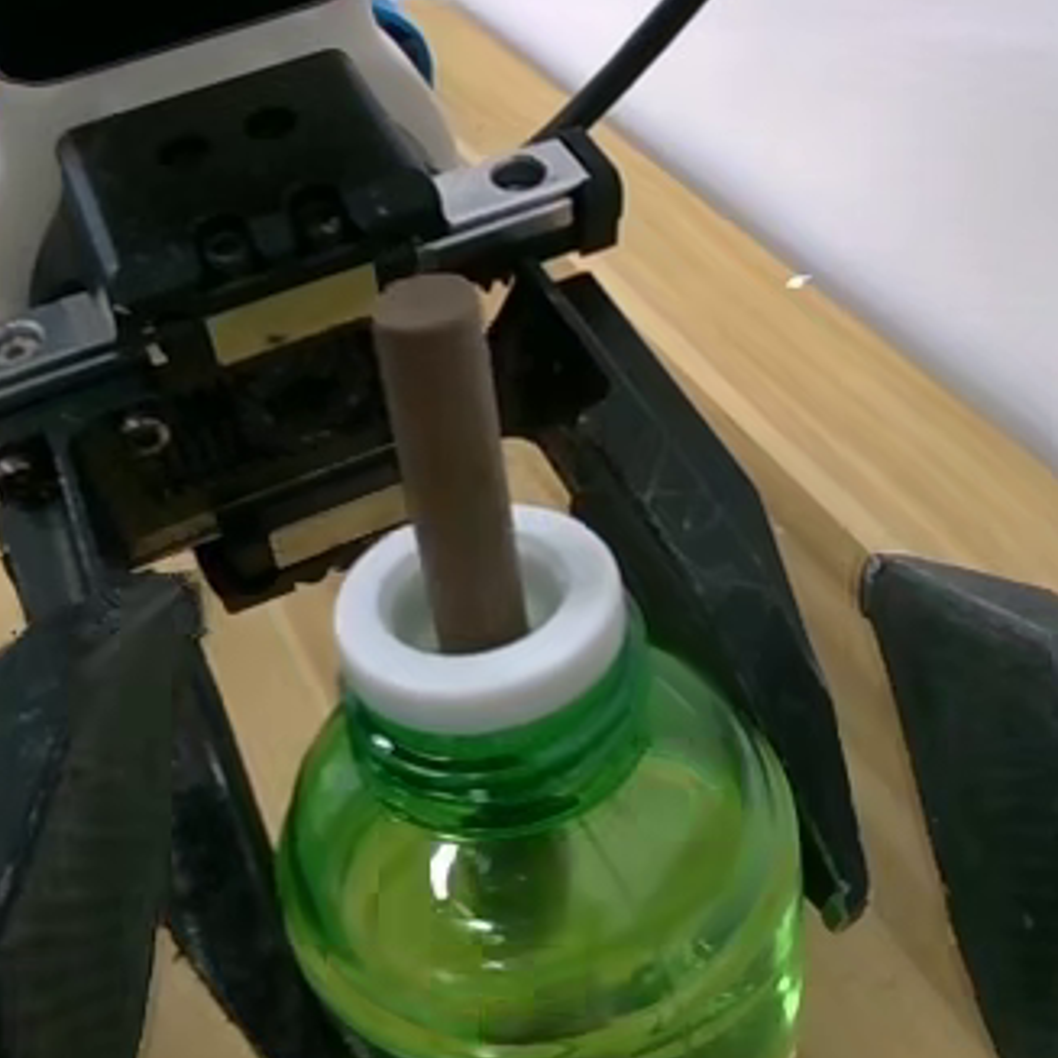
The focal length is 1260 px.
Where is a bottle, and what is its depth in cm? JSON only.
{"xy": [541, 881], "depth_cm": 9.4}
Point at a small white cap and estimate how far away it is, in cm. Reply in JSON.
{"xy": [506, 687], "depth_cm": 8.6}
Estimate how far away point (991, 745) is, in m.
0.09
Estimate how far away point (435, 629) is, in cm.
9.2
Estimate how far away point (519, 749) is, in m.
0.09
